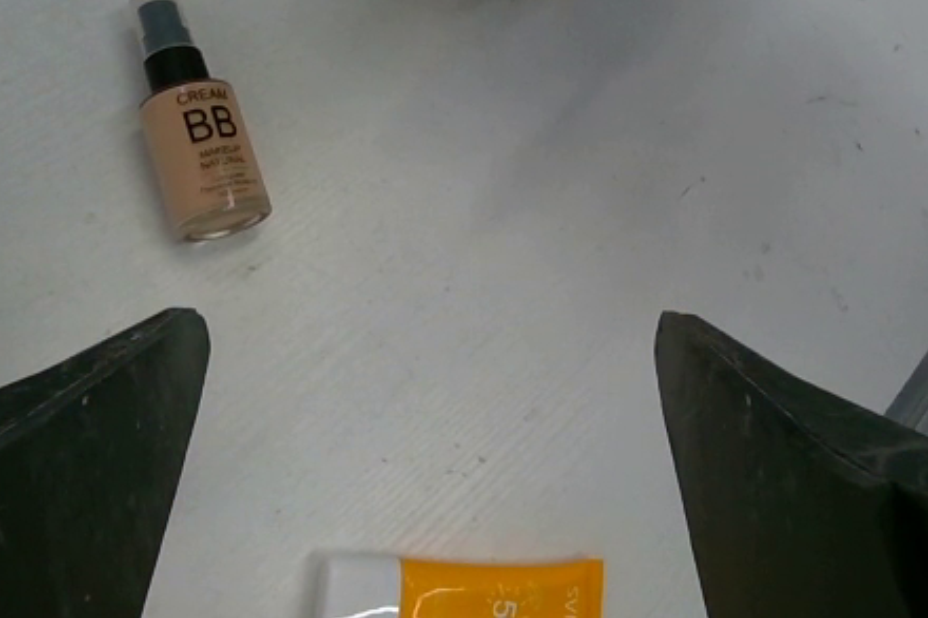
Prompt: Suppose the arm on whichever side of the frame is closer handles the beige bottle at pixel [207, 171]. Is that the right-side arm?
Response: no

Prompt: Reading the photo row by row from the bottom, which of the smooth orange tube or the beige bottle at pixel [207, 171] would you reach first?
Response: the smooth orange tube

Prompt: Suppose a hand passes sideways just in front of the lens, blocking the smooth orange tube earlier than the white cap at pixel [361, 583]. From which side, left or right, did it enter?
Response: right

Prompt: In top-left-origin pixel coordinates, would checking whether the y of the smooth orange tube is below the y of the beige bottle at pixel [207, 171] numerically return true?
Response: no

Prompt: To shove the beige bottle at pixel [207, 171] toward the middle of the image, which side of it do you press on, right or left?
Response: left

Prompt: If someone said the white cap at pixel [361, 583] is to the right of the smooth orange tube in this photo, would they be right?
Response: no

